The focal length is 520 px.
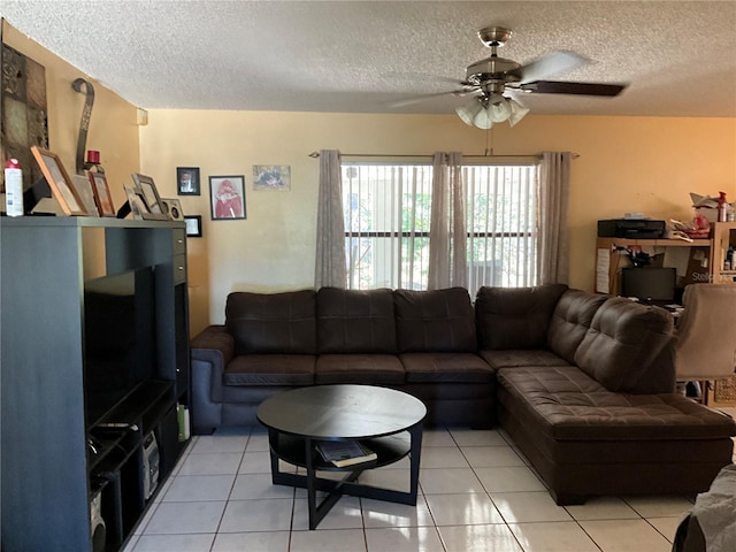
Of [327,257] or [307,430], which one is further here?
[327,257]

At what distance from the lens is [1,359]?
6.26 feet

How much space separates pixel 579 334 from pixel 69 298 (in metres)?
3.07

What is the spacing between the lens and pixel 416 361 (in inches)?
146

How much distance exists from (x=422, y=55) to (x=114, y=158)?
7.38 ft

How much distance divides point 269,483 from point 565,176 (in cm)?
328

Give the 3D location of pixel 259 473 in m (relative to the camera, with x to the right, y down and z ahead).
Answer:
(-0.62, 1.12, 2.97)

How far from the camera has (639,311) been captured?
3053mm

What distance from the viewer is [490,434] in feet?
11.7

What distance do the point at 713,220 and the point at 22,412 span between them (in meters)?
4.75

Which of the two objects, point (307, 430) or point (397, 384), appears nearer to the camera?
point (307, 430)

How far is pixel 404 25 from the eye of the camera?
2400 mm

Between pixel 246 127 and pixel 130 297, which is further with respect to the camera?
pixel 246 127

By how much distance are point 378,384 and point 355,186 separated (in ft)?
5.51

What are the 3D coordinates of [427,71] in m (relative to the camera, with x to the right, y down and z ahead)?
(0.35, -1.20, 3.08)

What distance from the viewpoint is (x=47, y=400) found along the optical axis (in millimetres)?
1921

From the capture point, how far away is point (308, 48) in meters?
2.71

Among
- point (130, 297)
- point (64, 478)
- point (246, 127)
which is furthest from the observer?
point (246, 127)

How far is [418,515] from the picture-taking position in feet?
8.30

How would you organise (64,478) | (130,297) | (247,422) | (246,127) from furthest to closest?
1. (246,127)
2. (247,422)
3. (130,297)
4. (64,478)

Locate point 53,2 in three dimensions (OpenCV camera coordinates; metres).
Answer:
(-1.28, -1.11, 2.13)

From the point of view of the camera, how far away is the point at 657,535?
239 cm

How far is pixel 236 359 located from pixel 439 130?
8.00 ft
